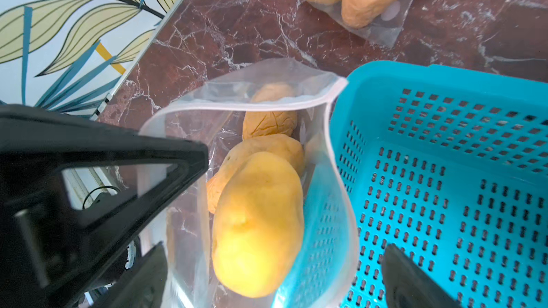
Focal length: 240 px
**Question:** As the image shows it, is the yellow potato located at [258, 222] left or right of the basket located at [474, 158]?
**Answer:** left

**Question:** When the yellow potato located at [258, 222] is moved over to the basket located at [474, 158], does it end up farther from the camera or closer to it?
**Answer:** farther

**Question:** Judging by the image, which way, down or up, should the yellow potato located at [258, 222] go to reach the basket located at [474, 158]?
**Answer:** up

